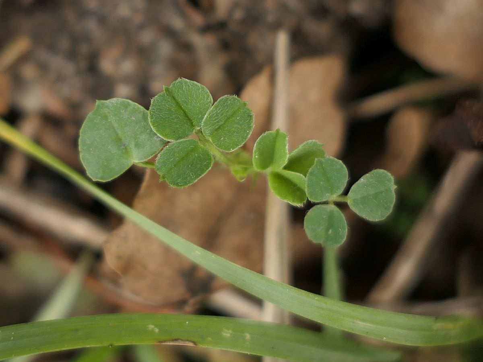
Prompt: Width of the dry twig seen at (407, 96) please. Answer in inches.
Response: 0.1 in

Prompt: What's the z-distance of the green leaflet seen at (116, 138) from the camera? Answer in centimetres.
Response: 7.4 cm

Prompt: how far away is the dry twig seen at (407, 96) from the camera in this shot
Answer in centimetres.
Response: 10.3 cm

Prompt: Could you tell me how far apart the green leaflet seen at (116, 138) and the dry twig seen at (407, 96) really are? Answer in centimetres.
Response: 4.9 cm

